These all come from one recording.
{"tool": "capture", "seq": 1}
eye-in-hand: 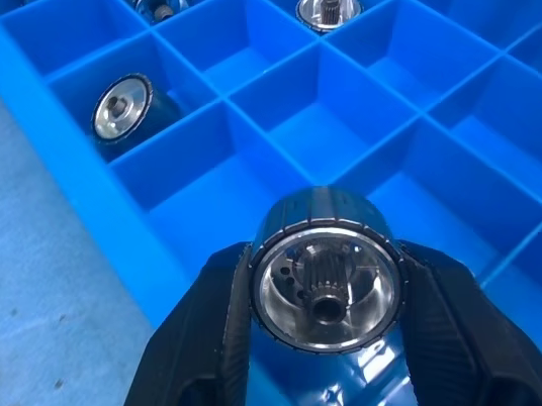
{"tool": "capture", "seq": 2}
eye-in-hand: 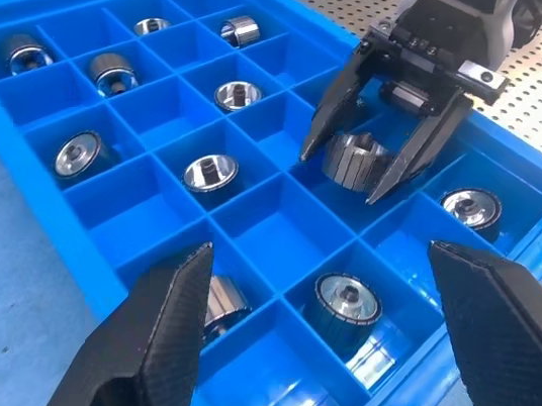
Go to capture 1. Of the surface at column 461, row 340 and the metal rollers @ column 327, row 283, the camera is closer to the surface at column 461, row 340.
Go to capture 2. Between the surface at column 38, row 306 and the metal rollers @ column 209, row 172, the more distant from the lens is the metal rollers @ column 209, row 172.
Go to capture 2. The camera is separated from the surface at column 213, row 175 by 10 inches.
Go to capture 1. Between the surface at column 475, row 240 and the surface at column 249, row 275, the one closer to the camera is the surface at column 249, row 275.
